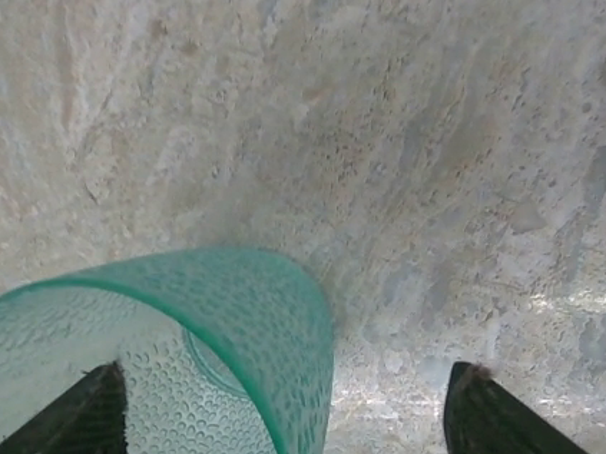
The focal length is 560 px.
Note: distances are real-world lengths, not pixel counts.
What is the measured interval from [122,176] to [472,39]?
125 mm

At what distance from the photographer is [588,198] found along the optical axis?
0.165 meters

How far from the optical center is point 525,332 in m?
0.175

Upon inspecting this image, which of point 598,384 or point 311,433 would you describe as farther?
point 598,384

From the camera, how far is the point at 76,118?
198 mm

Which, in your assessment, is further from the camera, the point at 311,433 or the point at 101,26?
the point at 101,26

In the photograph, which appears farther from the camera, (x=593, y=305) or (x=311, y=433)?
(x=593, y=305)

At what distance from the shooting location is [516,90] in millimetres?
166

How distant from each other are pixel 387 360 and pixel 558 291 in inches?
2.18

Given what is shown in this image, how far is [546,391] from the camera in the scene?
0.176 m

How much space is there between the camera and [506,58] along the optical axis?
0.541 feet

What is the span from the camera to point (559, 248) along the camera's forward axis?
0.554 feet

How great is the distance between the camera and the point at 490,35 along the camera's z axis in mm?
165

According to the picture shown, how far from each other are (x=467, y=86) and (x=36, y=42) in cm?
15.3

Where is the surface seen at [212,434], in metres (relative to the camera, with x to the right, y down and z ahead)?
(-0.031, 0.071, 0.195)

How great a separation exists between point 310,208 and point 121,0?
9.9 cm

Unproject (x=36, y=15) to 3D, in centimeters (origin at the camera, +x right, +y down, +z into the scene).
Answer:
(-9.8, -7.8, 19.6)

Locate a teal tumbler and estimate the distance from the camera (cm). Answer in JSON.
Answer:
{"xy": [239, 332], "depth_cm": 10.2}
